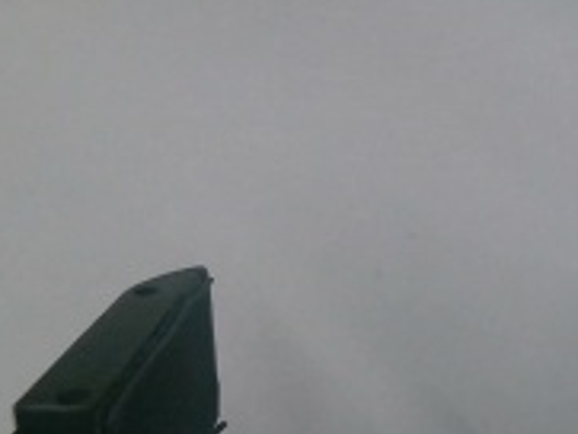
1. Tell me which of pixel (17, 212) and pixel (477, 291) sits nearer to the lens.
pixel (477, 291)
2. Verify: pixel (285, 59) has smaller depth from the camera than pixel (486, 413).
no
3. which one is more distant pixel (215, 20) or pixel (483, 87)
pixel (215, 20)
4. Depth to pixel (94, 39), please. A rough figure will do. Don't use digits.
twenty-two centimetres
